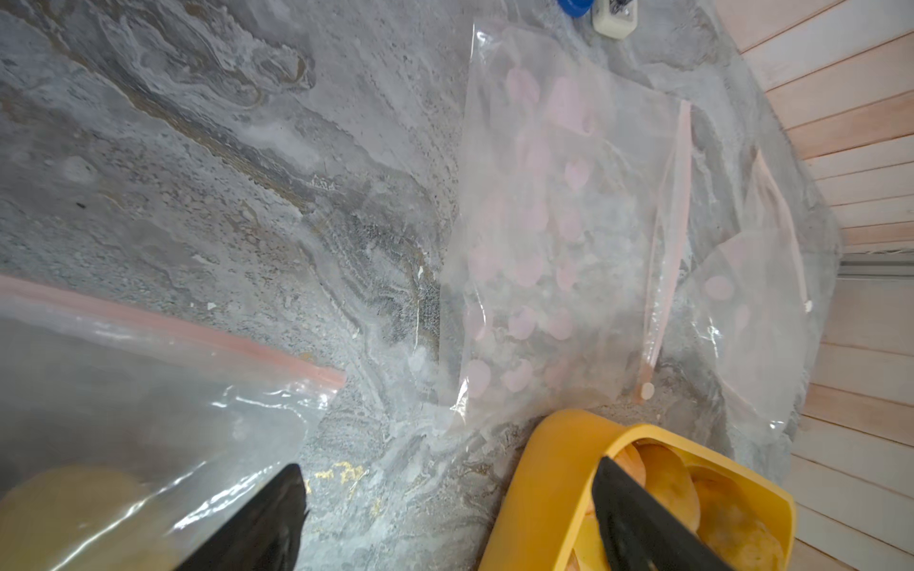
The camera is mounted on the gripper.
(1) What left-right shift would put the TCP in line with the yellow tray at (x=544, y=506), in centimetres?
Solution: 5.8 centimetres right
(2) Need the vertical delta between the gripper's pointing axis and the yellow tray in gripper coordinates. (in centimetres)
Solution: 10.8 centimetres down
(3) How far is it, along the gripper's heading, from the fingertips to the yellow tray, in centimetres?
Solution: 5.6 centimetres
